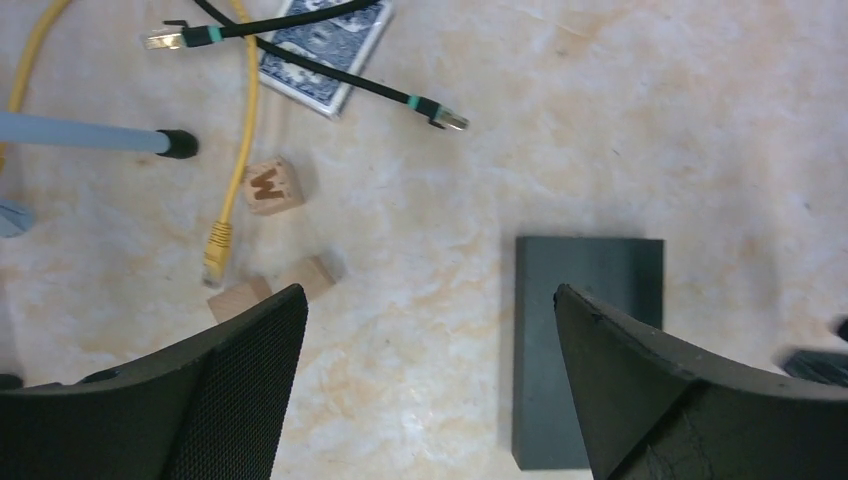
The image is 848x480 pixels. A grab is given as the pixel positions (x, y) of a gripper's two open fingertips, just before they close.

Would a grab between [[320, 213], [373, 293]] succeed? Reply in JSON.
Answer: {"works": false, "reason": "misses"}

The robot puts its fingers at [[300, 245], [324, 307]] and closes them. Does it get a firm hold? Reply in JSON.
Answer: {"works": true}

